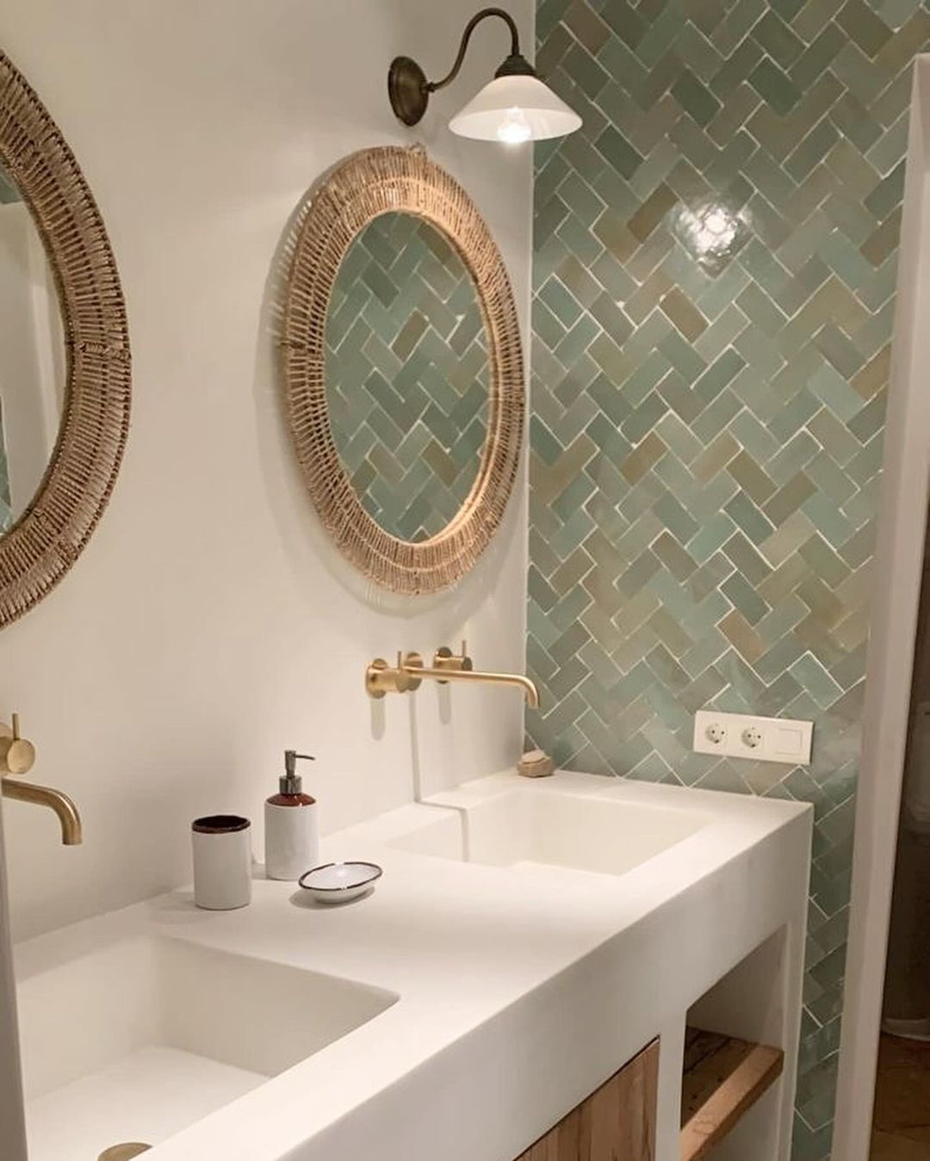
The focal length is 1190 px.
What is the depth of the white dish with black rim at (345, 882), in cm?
161.4
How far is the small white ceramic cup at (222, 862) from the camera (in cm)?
155.1
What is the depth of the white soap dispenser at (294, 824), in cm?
166.5
